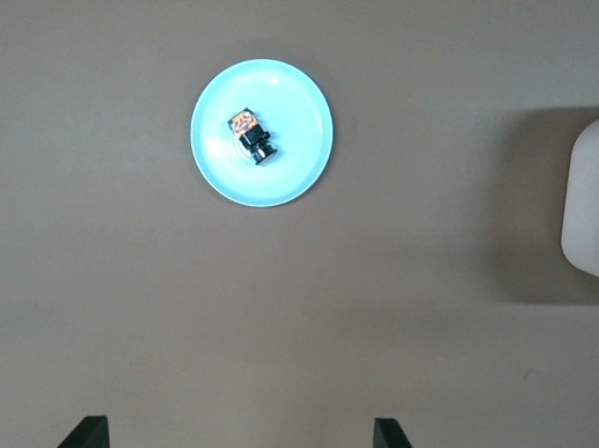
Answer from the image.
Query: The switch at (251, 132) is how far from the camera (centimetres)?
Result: 58
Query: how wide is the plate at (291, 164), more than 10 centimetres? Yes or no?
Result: yes
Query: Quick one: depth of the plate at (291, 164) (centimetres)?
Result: 60
